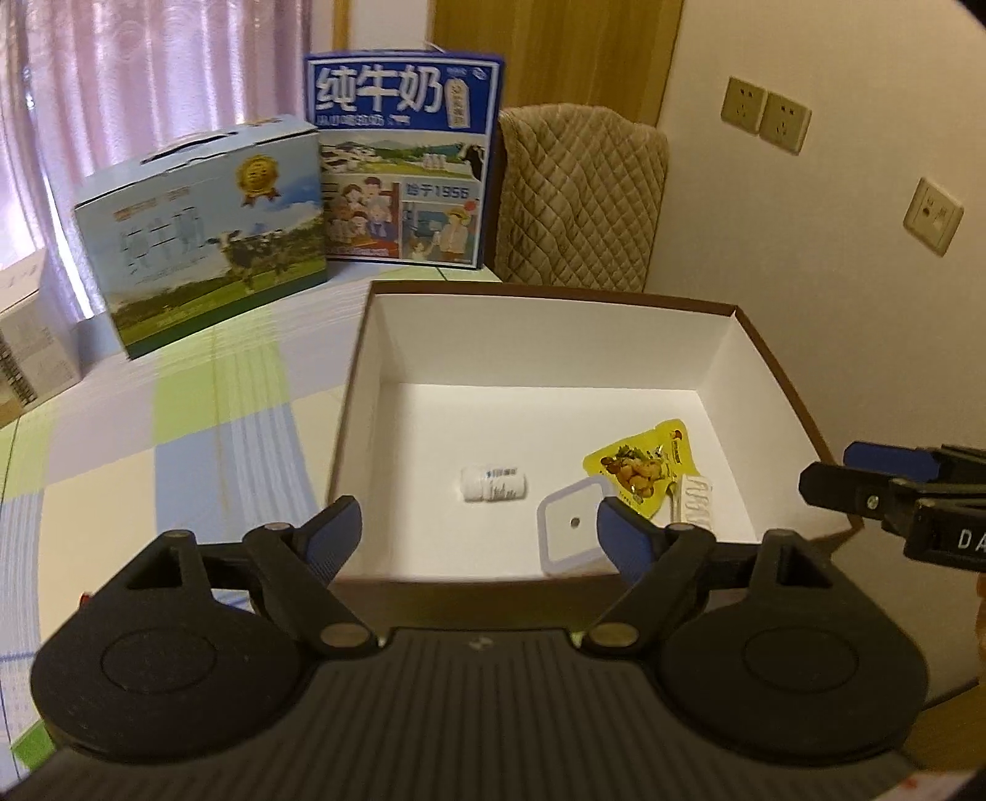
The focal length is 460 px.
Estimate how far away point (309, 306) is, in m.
0.512
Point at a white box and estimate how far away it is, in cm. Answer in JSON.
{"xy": [463, 374], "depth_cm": 43.4}
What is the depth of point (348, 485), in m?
0.256
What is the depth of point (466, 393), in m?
0.439
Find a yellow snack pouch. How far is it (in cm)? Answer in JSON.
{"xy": [641, 466], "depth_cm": 37.1}
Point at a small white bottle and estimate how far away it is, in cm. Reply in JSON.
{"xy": [477, 482], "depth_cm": 34.6}
